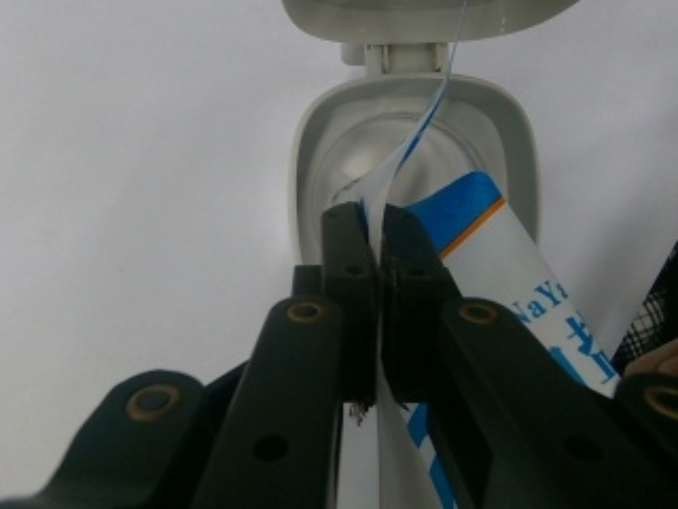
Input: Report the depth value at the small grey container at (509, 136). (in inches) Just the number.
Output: 5.8
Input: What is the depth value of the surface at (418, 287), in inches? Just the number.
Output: 3.3
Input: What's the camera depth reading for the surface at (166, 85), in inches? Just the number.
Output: 9.0
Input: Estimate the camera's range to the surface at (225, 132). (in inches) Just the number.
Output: 9.1
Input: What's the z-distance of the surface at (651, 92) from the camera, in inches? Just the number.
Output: 9.9
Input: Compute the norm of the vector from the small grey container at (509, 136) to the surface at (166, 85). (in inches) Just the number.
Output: 6.6
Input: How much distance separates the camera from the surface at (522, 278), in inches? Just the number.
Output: 5.1
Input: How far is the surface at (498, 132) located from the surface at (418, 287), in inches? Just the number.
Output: 3.5
